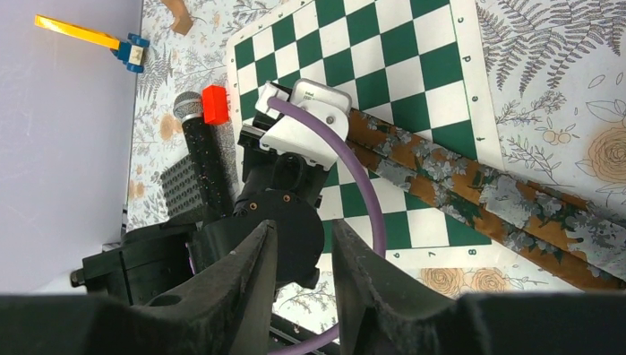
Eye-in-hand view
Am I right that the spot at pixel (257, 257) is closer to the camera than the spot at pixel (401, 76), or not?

yes

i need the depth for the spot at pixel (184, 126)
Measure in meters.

approximately 0.553m

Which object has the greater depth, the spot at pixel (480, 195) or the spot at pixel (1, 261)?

the spot at pixel (1, 261)

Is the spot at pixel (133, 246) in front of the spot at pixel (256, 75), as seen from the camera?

yes

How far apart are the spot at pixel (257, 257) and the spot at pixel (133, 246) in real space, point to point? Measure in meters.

approximately 0.187m

